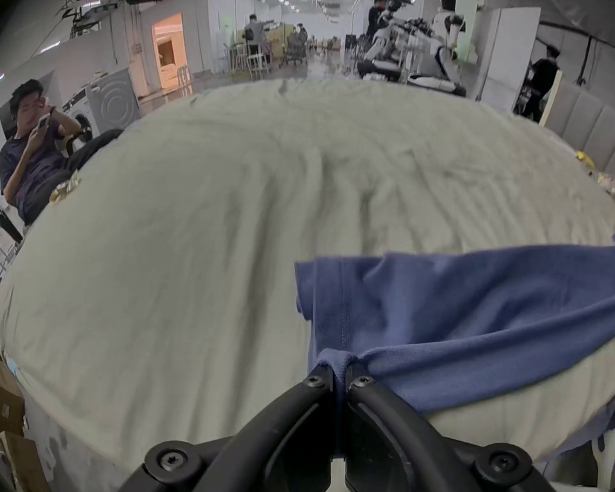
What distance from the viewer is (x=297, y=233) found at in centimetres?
21.3

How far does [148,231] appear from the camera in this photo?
23.3 cm

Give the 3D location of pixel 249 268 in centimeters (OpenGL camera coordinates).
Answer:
(-4.9, -1.8, -19.1)

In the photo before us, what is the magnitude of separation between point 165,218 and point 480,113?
36.70 inches

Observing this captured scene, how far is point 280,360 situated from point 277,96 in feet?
2.13

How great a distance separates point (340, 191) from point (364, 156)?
0.302 ft

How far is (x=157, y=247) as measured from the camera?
21.7 centimetres

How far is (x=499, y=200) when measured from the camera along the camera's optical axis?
0.24 meters

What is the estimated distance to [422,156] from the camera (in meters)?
0.30

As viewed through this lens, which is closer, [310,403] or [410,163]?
[310,403]

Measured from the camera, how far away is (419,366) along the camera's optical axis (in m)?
0.12

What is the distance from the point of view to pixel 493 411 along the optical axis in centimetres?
10.1

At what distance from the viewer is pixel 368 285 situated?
158 mm

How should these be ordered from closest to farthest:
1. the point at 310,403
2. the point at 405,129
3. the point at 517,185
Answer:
the point at 310,403 < the point at 517,185 < the point at 405,129

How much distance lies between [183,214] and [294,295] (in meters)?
0.17

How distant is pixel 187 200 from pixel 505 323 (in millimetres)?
350

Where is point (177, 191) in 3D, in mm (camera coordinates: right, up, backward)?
(-173, 73, -278)

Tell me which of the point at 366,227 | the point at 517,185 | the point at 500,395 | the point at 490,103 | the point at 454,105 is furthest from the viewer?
the point at 490,103

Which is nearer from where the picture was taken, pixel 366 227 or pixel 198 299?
pixel 198 299

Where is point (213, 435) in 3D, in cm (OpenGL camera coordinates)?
(-6.6, -12.0, -11.1)

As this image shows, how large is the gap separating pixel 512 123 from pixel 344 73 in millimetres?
4110

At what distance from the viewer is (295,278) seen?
18.4 centimetres

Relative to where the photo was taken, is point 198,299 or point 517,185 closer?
point 198,299
